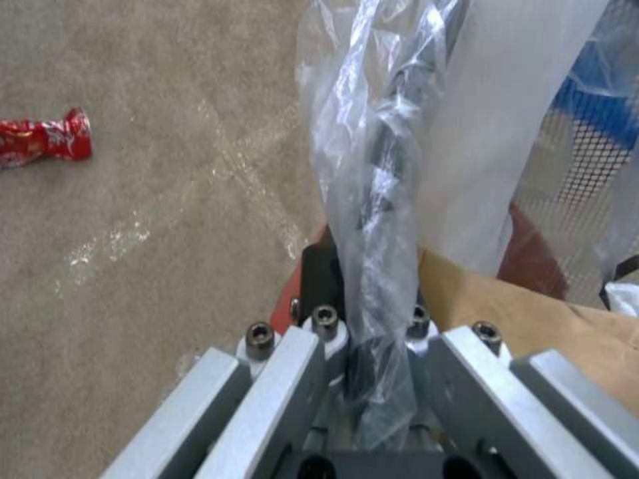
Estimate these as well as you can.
Q1. Which one is closer up, the surface at (217,53) or the surface at (148,372)?
A1. The surface at (148,372), by the look of it.

Q2. Can you tell how far the surface at (100,319) is from the camera?
A2. 42.2 cm.

Q3. Seen from the camera, which is farther off, the surface at (36,108) or the surface at (175,343)?
A3. That's the surface at (36,108).

Q4. How far apart are the surface at (36,108) and the surface at (100,319) in real space, point to point?
A4. I'd say 29.2 cm.

